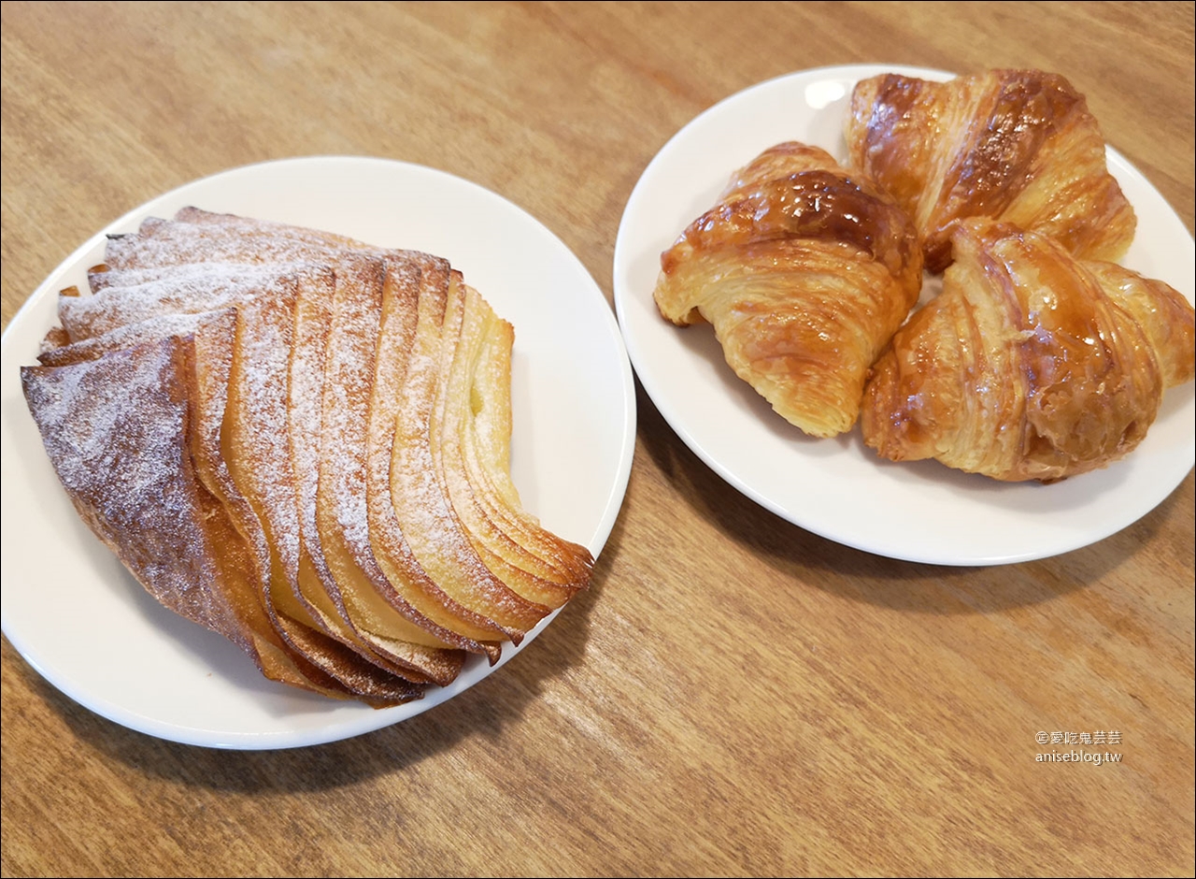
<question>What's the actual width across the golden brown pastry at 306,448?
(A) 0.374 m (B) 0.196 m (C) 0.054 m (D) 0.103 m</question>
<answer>(D)</answer>
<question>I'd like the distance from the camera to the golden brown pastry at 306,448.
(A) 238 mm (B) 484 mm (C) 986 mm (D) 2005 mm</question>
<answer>(A)</answer>
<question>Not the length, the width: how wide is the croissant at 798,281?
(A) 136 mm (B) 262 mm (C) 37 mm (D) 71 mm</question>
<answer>(D)</answer>
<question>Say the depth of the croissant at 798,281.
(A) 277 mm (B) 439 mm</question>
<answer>(A)</answer>
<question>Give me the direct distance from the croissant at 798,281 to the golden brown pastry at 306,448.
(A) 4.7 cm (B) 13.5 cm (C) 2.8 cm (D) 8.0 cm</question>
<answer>(B)</answer>
